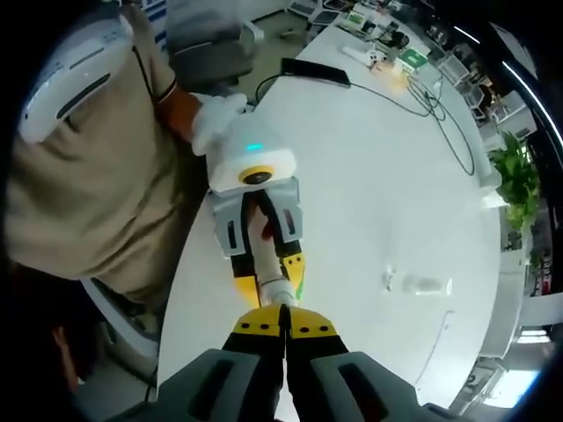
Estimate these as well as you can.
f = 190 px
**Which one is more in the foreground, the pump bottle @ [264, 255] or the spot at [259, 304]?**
For the pump bottle @ [264, 255] versus the spot at [259, 304], closer to the camera is the spot at [259, 304].

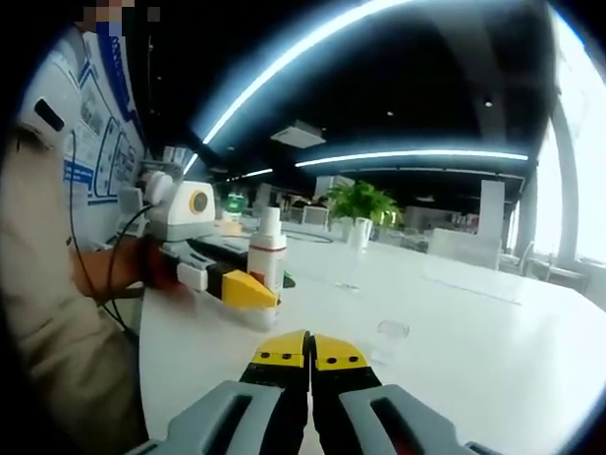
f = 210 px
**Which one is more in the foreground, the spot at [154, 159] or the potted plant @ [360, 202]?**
For the spot at [154, 159] versus the potted plant @ [360, 202], closer to the camera is the potted plant @ [360, 202].

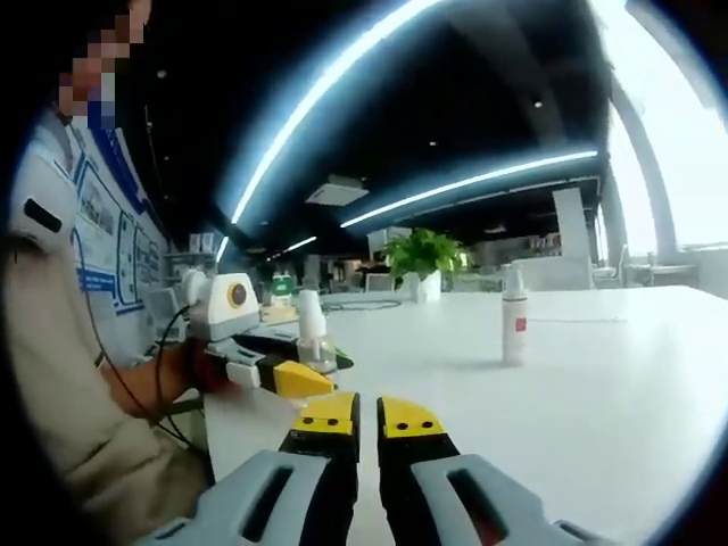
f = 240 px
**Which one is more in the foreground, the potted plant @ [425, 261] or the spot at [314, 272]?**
For the potted plant @ [425, 261] versus the spot at [314, 272], closer to the camera is the potted plant @ [425, 261].

